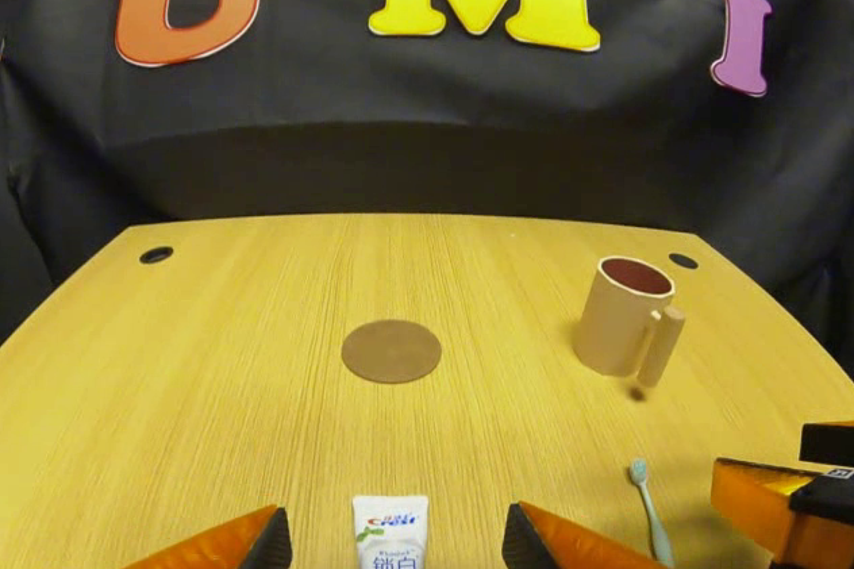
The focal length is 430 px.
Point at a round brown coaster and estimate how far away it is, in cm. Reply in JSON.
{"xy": [392, 352], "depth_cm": 39.4}
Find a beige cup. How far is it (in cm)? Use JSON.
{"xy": [633, 322], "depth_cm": 32.7}
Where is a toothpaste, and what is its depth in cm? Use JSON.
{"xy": [387, 514], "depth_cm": 24.2}
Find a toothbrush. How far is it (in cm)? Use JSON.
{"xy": [639, 466], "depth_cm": 27.4}
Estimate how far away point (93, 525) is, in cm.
21.3
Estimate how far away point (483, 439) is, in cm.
30.7
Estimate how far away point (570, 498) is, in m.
0.262
